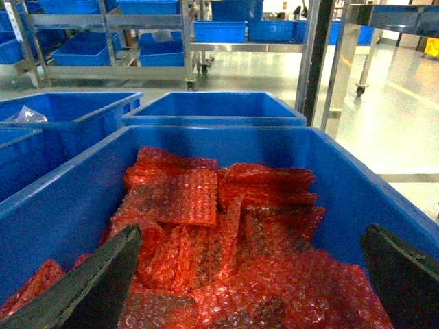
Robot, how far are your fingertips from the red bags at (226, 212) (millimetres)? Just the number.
269

